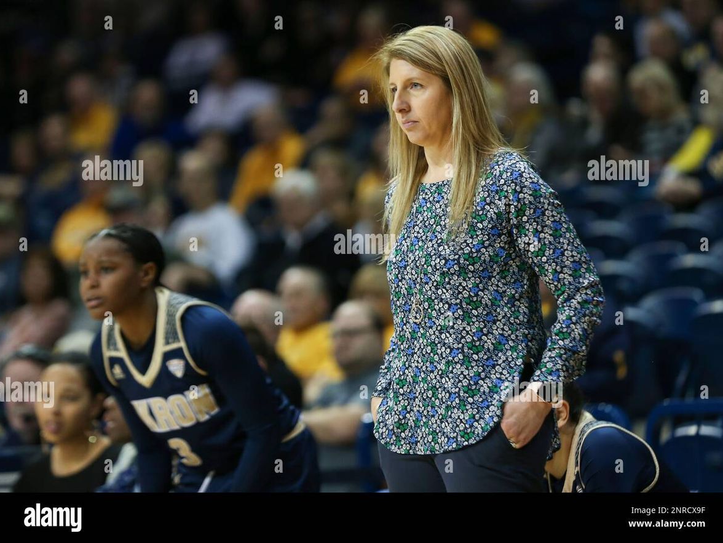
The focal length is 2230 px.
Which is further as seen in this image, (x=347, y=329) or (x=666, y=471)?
(x=347, y=329)

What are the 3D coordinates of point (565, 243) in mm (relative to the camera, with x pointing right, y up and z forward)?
(364, 50, 3964)

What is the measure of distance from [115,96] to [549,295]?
30.7ft

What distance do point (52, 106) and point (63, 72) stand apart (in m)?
0.32

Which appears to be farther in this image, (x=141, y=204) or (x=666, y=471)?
(x=141, y=204)

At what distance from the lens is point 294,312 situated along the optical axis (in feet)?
32.8

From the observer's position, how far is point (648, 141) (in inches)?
488

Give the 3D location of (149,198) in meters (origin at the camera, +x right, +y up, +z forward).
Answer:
(-1.30, 0.45, 13.63)

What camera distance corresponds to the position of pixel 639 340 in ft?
28.9

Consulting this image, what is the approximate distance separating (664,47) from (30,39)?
6.90 meters

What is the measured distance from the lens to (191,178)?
531 inches

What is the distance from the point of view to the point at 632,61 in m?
13.7

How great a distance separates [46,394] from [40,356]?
1480 mm

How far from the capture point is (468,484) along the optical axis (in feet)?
13.0

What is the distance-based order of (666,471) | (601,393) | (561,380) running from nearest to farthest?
(561,380) < (666,471) < (601,393)

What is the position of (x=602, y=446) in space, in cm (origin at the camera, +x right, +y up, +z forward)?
(54, -39, 503)

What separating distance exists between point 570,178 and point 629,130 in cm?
54

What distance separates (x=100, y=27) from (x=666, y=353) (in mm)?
10483

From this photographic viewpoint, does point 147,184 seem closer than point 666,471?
No

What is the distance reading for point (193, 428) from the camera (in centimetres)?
548

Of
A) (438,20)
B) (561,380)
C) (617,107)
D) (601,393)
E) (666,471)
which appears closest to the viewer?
(561,380)

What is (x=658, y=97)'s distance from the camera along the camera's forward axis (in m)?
12.2

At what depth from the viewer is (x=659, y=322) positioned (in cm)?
915
